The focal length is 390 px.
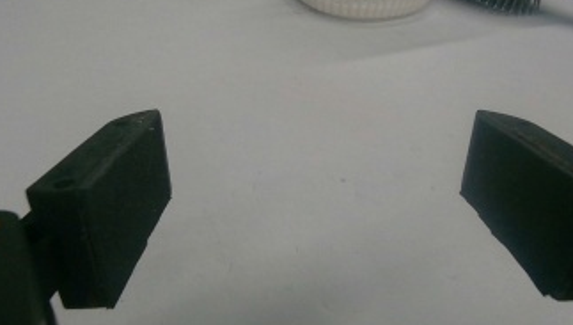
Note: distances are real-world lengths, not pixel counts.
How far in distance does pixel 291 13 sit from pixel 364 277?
0.230 m

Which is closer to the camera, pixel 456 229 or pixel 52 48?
pixel 456 229

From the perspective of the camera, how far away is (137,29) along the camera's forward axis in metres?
0.274

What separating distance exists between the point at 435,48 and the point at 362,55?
0.196 feet

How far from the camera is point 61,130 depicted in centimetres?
19.3

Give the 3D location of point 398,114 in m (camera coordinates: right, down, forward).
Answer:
(0.065, -0.028, 0.220)

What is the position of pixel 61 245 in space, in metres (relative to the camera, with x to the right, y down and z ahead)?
(-0.040, 0.015, 0.070)

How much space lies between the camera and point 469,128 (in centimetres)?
21.5

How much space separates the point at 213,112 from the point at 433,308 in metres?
0.143

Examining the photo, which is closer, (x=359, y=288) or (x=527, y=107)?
(x=359, y=288)

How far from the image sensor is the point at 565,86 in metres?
0.254

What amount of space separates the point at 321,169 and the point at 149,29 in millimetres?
175

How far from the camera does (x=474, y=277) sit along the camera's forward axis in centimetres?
14.9

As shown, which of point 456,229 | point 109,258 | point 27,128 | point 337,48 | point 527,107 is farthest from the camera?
point 337,48

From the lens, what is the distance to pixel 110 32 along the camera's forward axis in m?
0.267

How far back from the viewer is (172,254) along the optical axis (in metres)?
0.149

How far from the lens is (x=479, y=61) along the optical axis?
0.270 metres

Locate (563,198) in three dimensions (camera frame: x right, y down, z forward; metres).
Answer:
(0.053, 0.007, 0.071)

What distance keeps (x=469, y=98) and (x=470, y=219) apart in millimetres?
99

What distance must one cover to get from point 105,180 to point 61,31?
245 millimetres

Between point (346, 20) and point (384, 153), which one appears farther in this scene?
point (346, 20)

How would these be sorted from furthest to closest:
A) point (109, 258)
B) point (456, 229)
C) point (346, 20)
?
point (346, 20), point (456, 229), point (109, 258)

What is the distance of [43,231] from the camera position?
2.76 inches
